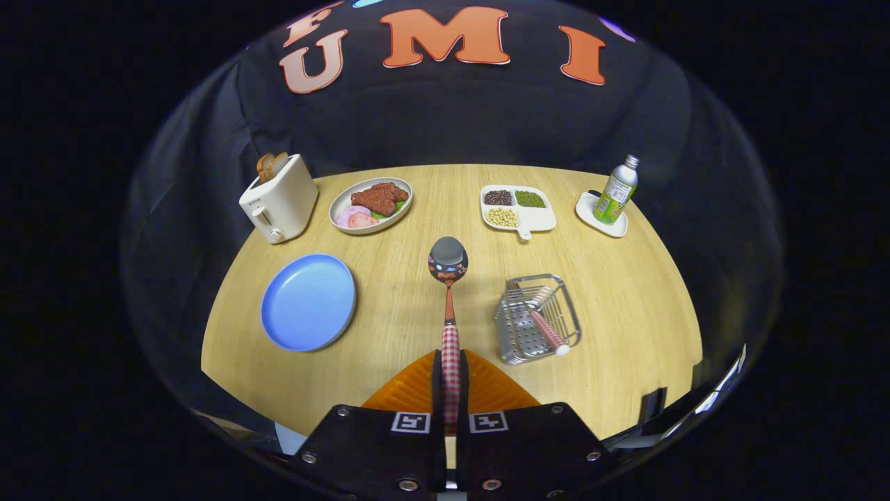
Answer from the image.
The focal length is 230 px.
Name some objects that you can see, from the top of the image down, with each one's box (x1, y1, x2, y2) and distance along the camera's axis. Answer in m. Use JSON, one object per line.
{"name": "white toaster", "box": [239, 154, 318, 244], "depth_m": 0.367}
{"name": "green silver bottle", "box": [593, 155, 639, 225], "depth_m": 0.323}
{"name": "oval food plate", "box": [329, 177, 413, 234], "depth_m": 0.500}
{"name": "white divided tray", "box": [480, 185, 556, 240], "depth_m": 0.423}
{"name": "white small tray", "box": [576, 192, 628, 238], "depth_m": 0.470}
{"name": "blue plate", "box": [260, 254, 355, 351], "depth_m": 0.333}
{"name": "red checkered handle utensil", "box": [531, 311, 569, 356], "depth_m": 0.191}

